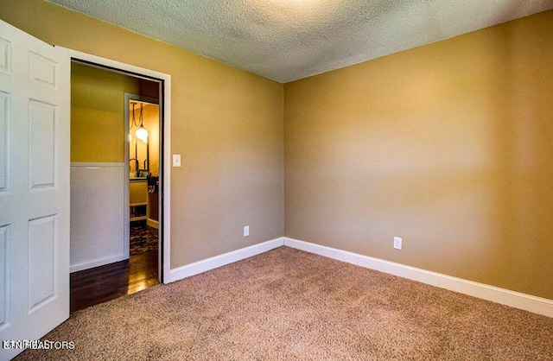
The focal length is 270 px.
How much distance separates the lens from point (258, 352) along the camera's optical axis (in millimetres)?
1705

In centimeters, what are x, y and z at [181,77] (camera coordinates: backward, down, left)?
(-283, -108, 100)

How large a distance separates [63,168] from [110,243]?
64.8 inches

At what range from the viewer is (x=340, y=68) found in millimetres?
3369

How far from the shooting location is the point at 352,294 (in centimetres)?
250

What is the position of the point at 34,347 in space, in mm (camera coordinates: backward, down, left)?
(-1729, 1073, 1556)

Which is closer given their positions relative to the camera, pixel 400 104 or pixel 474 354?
pixel 474 354

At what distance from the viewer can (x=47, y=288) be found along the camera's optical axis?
6.22 ft

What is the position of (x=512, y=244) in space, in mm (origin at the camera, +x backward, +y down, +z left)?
(-2314, 553, -2031)

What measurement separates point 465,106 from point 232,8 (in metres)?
2.24

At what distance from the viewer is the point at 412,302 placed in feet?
7.71

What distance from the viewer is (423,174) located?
9.11 feet

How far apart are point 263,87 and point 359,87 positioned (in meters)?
1.29

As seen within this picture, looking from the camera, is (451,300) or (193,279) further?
(193,279)

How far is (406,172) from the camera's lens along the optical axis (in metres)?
2.89

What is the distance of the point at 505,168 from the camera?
2.33 meters

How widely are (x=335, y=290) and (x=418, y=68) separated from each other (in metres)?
2.39

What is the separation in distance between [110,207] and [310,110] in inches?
113

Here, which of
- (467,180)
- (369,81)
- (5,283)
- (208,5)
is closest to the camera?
(5,283)

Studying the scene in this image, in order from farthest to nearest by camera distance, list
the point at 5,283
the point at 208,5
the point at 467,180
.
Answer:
the point at 467,180
the point at 208,5
the point at 5,283

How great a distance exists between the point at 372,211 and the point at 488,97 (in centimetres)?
153

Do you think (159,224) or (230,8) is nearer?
(230,8)

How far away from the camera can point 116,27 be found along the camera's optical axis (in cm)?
236
